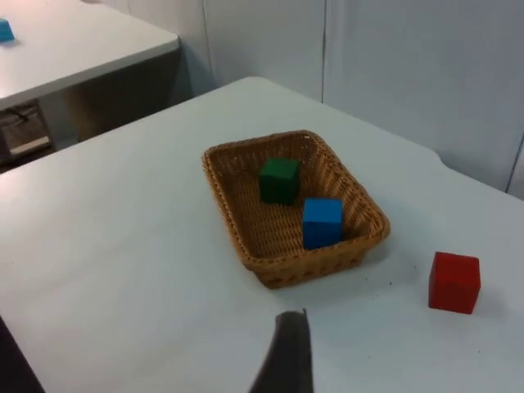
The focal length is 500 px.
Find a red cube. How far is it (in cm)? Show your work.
Location: (453, 281)
Endpoints: (450, 311), (459, 256)
Size in pixels = √((459 − 450)² + (311 − 256)²) = 56 px
Actual size ≈ 6.5 cm
Distance from the camera = focal length × actual size ÷ size in pixels = 500 × 6.5 ÷ 56 = 58.0 cm
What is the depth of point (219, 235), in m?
0.720
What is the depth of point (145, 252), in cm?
70.0
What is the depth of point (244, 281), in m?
0.647
